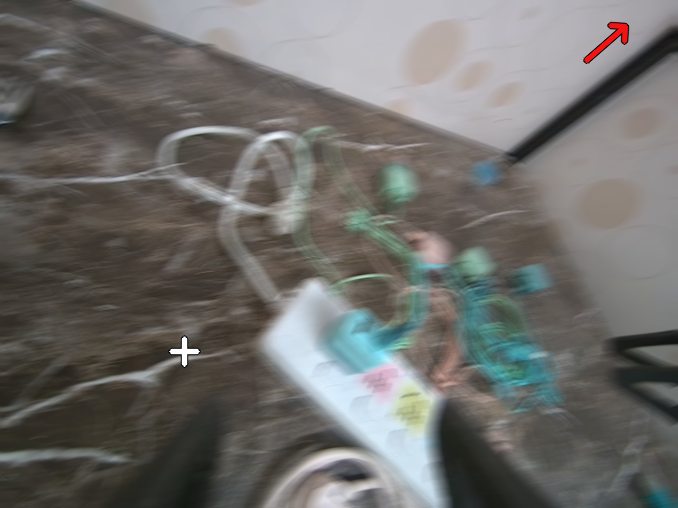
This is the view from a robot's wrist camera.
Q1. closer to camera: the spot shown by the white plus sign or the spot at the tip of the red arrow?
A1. It looks like the spot shown by the white plus sign is nearer.

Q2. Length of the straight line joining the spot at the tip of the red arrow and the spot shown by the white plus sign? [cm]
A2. About 85.2 centimeters, straight-line.

